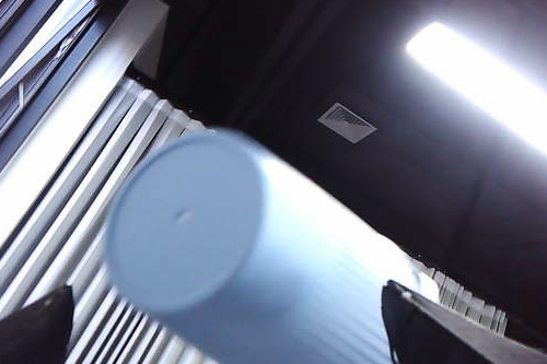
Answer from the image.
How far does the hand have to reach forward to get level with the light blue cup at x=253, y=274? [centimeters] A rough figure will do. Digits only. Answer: 1
